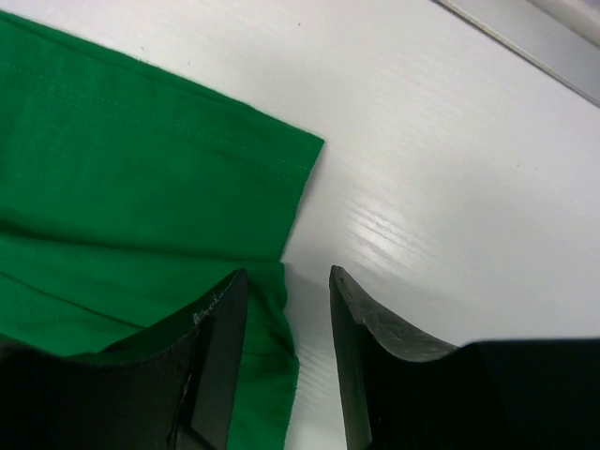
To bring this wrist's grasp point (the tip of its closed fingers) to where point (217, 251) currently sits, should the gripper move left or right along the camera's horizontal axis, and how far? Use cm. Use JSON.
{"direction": "left", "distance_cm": 3.4}

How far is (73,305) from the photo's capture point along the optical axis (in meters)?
0.17

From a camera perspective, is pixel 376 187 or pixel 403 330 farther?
pixel 376 187

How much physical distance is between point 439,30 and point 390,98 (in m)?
0.04

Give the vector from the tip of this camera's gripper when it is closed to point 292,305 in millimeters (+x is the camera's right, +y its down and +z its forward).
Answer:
(1, 17, 25)

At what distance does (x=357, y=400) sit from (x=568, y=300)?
14.8cm

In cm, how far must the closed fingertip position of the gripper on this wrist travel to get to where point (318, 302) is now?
3.2

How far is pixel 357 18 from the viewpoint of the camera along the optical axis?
0.529ft

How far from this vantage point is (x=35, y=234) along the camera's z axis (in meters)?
0.17

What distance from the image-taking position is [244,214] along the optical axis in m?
0.17

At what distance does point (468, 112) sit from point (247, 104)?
9.8 centimetres

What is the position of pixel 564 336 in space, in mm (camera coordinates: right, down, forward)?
(125, 52, 174)

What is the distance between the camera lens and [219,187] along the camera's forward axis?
0.548ft

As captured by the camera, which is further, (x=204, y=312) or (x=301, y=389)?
(x=301, y=389)

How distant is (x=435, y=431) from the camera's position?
1.69 inches

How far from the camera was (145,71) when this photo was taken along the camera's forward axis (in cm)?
16.3

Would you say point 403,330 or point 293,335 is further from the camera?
point 293,335

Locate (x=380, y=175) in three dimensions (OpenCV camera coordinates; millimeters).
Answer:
(35, -23, 167)

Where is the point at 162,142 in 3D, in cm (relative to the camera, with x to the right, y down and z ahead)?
(-6.2, -3.8, 16.6)

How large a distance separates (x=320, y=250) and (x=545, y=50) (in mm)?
133

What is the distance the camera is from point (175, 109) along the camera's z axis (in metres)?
0.16

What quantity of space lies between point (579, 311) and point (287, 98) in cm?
16.9

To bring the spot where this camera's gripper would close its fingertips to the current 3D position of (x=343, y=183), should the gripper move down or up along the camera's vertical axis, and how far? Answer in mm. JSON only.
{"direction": "up", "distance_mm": 39}

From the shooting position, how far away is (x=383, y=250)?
0.17 metres

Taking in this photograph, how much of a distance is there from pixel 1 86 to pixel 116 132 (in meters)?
0.06
